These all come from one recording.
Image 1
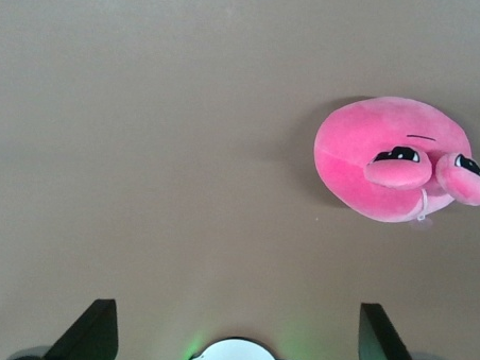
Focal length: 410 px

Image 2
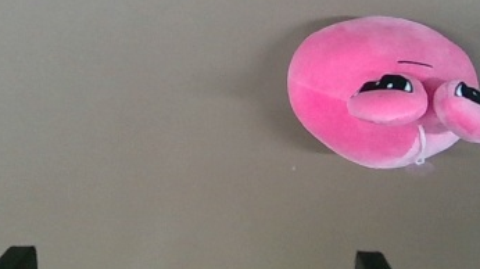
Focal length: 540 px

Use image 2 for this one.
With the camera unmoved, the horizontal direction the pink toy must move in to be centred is left.
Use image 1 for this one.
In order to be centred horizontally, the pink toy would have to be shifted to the left.
